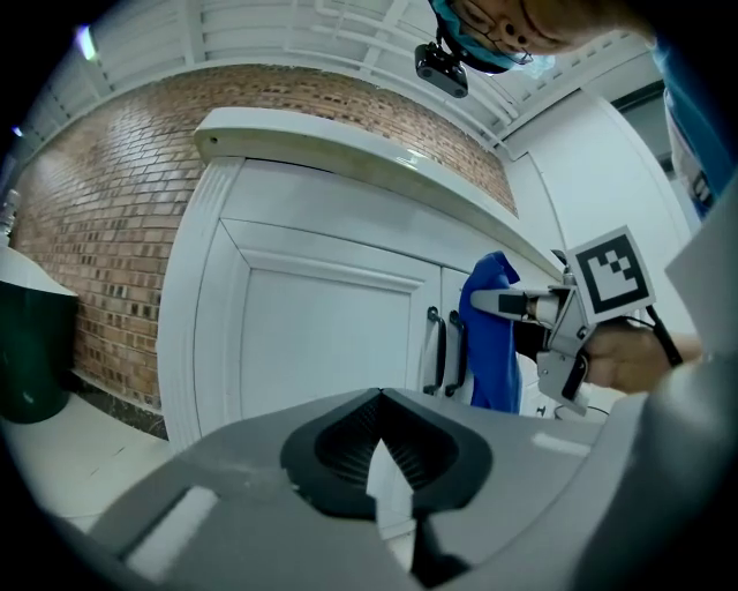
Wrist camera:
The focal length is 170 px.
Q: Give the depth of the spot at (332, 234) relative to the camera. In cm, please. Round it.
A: Roughly 19 centimetres.
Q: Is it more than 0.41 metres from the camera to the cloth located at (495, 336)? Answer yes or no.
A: no
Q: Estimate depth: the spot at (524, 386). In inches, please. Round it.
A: Around 13 inches.
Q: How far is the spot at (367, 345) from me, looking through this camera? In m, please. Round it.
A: 0.20 metres from the camera.
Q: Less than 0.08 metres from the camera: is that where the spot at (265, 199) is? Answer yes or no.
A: no
